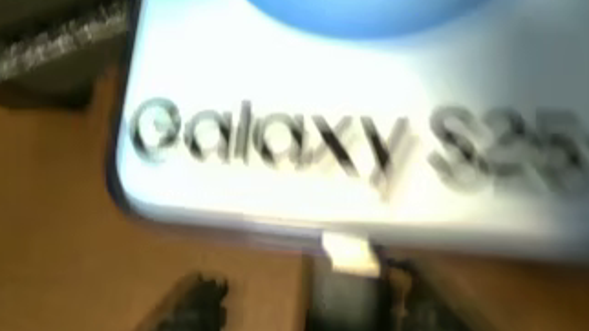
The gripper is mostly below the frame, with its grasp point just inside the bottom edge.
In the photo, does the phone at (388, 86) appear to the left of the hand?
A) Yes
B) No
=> B)
